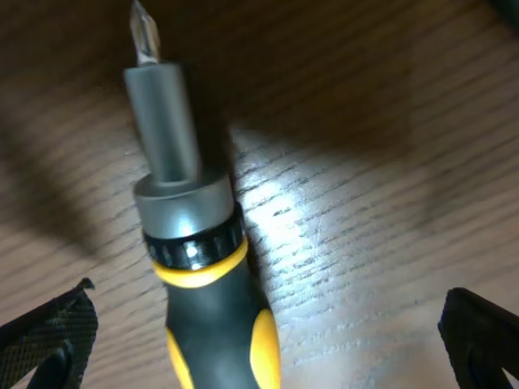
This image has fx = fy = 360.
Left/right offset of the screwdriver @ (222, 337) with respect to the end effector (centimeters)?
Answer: left by 1.0
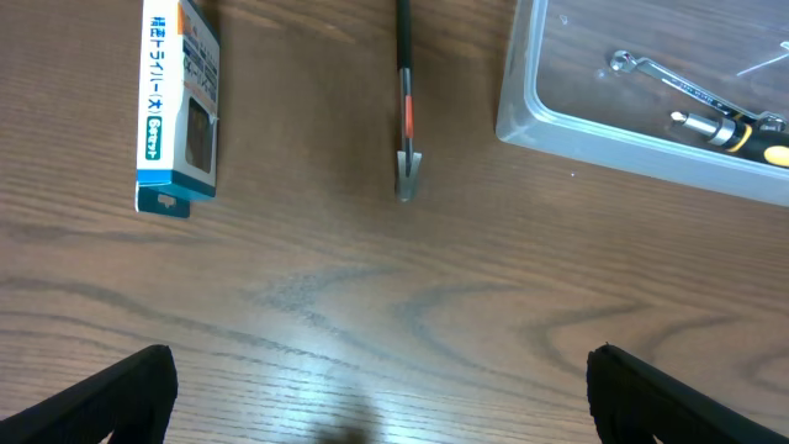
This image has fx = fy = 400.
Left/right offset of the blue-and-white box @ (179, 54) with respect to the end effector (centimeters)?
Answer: left by 13.7
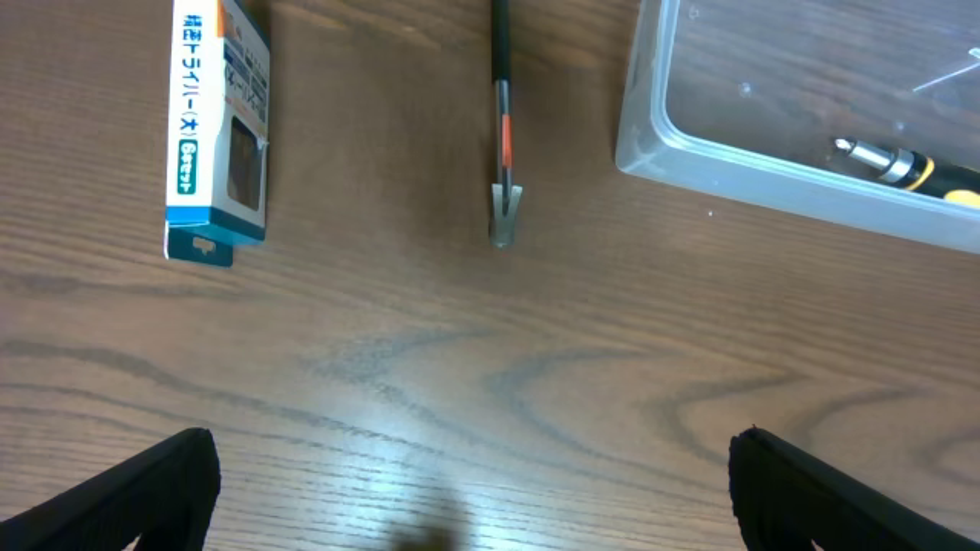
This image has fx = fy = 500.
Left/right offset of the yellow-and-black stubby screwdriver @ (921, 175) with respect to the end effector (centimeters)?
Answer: right by 29.6
